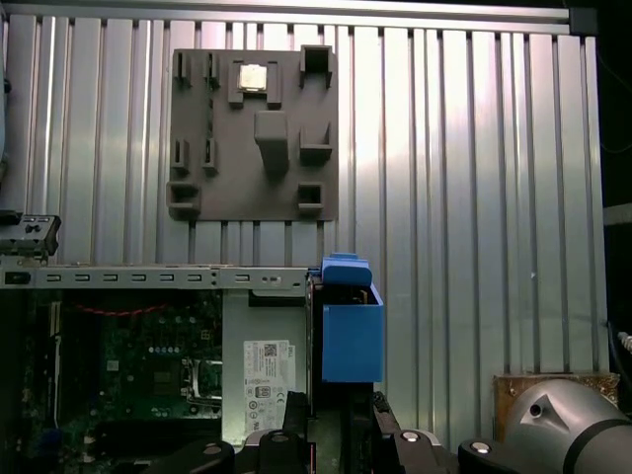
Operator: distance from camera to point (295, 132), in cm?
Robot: 48.7 cm
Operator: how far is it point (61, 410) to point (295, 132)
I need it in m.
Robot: 0.392 m
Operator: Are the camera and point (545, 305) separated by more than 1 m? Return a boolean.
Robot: false
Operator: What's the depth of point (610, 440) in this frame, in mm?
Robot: 375 mm
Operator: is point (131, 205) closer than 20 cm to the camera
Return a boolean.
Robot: false
